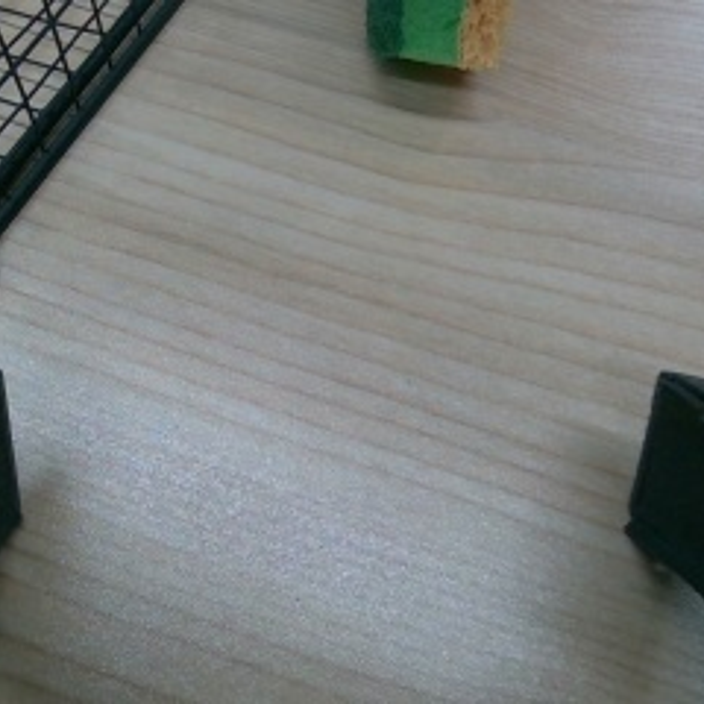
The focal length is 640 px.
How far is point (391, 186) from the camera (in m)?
0.123
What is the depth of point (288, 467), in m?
0.098
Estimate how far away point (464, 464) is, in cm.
9.8
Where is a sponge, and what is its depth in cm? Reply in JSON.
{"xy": [438, 33], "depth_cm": 11.9}
